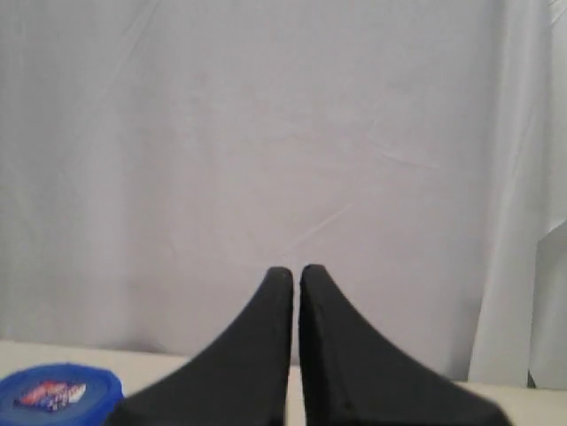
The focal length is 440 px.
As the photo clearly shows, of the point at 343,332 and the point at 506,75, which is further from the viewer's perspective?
the point at 506,75

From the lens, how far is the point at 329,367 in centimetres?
6.8

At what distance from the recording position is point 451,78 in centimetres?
68.7

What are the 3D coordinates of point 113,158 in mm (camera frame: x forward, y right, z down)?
(707, -273, -60)

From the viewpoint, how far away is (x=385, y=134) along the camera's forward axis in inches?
27.49

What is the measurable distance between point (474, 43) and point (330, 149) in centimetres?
27.3

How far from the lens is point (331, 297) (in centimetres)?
9.6

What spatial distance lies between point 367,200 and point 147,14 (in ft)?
1.47

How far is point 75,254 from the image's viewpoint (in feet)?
2.39

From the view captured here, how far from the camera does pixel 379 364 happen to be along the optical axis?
2.72 inches

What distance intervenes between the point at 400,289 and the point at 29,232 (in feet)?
2.04

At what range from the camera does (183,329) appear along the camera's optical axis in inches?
29.28

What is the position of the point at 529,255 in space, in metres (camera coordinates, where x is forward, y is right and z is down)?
(0.702, 0.392, 0.094)

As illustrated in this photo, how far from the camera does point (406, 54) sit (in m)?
0.68

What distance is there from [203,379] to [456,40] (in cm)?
72.7

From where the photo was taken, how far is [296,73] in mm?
686

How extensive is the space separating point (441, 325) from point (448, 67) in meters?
0.42

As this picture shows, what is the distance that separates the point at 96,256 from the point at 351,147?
1.497ft

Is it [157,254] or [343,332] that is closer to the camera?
[343,332]

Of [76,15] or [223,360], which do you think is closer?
[223,360]

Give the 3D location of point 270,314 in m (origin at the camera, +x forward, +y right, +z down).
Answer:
(0.088, -0.003, 0.024)
